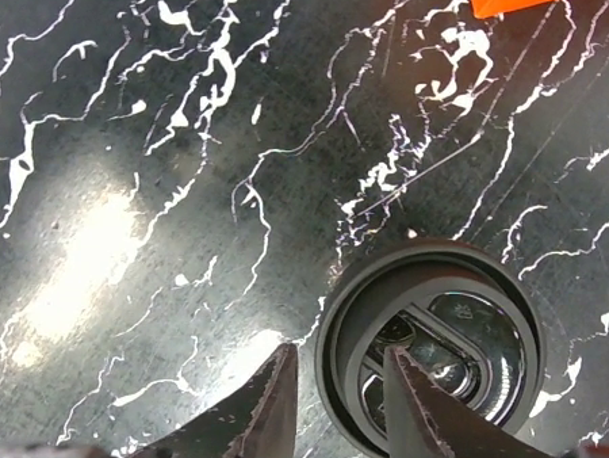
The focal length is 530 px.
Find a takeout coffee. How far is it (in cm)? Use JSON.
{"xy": [477, 351], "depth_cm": 18.4}
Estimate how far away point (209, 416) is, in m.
0.095
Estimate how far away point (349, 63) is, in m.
0.271
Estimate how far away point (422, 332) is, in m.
0.187
